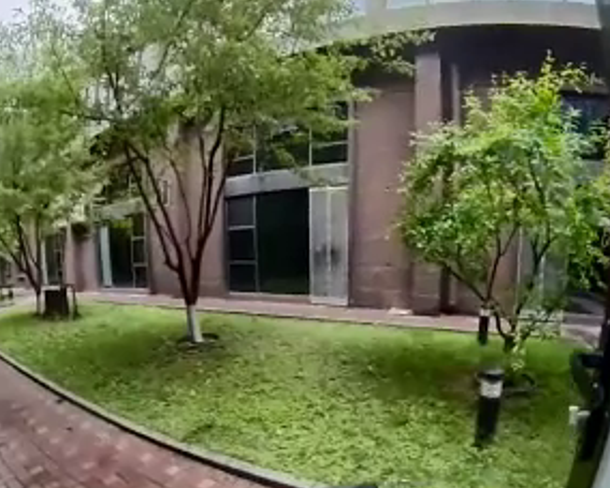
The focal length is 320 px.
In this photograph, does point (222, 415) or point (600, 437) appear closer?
point (600, 437)

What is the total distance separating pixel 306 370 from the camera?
3195mm

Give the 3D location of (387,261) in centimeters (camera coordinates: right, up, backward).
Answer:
(166.1, -31.5, -642.5)

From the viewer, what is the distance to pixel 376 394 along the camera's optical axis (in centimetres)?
249.9

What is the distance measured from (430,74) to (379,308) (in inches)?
184.33

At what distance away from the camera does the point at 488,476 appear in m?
1.281

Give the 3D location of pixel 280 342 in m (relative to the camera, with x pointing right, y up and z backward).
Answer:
(-0.364, -1.321, -4.278)

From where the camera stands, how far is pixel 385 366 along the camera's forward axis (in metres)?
3.148

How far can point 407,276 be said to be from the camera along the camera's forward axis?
20.307 feet

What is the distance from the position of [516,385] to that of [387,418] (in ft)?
4.530

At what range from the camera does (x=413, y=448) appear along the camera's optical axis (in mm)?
1667

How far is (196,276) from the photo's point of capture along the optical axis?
4.473 m

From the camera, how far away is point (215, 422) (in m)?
2.234

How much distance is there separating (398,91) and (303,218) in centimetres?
330.4

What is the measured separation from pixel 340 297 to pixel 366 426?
16.373ft

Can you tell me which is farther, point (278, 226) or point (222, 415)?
point (278, 226)

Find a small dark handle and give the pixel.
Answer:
[589,375]

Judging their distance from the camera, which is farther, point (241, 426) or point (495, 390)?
point (241, 426)
